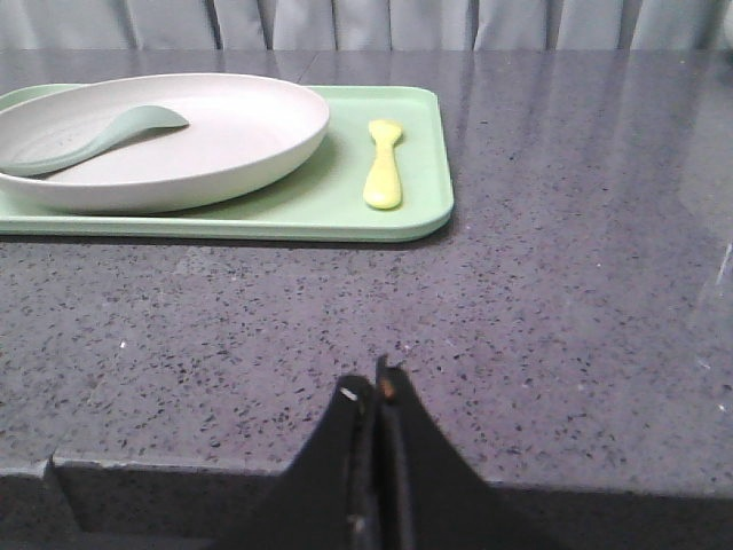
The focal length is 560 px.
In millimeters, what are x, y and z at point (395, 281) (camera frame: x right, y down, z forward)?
(16, 9, 267)

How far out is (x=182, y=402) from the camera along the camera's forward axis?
202 millimetres

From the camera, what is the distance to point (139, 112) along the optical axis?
1.367 ft

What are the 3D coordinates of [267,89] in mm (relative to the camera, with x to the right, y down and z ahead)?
(-77, -138, 455)

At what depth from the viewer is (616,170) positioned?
1.228 feet

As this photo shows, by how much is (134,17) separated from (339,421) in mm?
763

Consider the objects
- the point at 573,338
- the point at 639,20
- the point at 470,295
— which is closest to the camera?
the point at 573,338

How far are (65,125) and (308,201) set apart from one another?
21.7 cm

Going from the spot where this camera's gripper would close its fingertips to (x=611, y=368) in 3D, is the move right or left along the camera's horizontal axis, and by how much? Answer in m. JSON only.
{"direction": "right", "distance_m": 0.091}

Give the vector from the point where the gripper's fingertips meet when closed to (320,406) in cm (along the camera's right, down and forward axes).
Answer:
(-1.8, 1.9, 8.4)

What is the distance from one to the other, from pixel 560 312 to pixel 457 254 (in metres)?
0.06

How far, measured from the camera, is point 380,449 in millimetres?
93

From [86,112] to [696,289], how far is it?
1.388 feet

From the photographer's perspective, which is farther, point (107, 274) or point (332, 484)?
point (107, 274)

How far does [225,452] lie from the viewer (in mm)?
184

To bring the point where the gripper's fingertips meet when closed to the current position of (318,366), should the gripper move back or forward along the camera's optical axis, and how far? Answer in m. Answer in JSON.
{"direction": "forward", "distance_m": 0.101}

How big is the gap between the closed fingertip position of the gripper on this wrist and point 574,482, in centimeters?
9.1

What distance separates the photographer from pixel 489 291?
10.18 inches

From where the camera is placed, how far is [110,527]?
7.58 inches

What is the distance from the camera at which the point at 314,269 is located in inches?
10.84

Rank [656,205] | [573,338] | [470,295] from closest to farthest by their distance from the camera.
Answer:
[573,338]
[470,295]
[656,205]

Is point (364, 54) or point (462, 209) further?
point (364, 54)

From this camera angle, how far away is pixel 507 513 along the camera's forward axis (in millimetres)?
67

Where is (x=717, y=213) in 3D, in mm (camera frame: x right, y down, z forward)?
(200, -27, 320)

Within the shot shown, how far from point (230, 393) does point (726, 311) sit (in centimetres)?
20.9

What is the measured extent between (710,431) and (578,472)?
51 millimetres

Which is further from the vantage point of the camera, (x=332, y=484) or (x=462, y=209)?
(x=462, y=209)
